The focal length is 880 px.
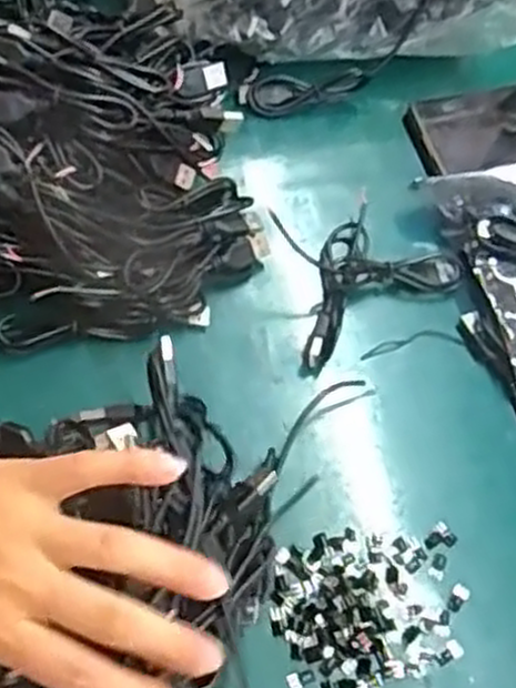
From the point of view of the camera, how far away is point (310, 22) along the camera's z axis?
53.4 centimetres

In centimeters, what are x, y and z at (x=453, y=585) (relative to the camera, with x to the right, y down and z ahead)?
(9.3, 11.5, 42.6)

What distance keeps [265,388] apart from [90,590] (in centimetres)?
15.8

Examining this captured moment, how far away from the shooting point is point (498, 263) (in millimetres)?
494

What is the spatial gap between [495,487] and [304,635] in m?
0.13

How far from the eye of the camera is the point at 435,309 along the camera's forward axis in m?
0.49

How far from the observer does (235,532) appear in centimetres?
39.7

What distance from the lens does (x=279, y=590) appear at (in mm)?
410

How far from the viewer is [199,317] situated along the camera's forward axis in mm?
463

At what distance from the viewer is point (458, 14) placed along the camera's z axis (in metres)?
0.55

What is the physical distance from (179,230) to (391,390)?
141 mm

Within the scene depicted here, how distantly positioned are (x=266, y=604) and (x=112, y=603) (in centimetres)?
9.4

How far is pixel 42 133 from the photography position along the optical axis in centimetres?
42.0

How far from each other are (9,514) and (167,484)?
0.210 feet

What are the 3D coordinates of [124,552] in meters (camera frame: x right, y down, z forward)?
(-0.052, 0.081, 0.342)

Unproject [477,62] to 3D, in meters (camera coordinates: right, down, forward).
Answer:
(0.143, -0.184, 0.574)

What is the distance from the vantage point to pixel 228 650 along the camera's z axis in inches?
14.17

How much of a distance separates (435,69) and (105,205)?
0.25 metres
